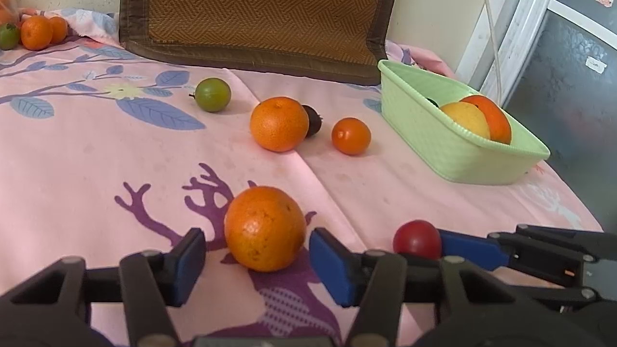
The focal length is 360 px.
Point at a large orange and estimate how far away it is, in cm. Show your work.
Location: (263, 220)
Opposite edges: (265, 186), (265, 271)
Size in pixels = 271 - 186 = 85 px
Real size ≈ 3.7 cm
Distance = focal length * real size / size in pixels = 360 * 3.7 / 85 = 15.7 cm
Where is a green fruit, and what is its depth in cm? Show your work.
Location: (212, 93)
Opposite edges: (197, 103), (228, 86)
Size in pixels = sqrt((228 - 197)^2 + (103 - 86)^2) = 35 px
Real size ≈ 2.7 cm
Distance = focal length * real size / size in pixels = 360 * 2.7 / 35 = 27.8 cm
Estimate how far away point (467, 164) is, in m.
0.265
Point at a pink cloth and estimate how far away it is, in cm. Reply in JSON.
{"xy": [13, 161], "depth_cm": 16.8}
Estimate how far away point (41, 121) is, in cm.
20.6
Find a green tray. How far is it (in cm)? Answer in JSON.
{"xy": [459, 154], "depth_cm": 26.1}
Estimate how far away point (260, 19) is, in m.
0.443
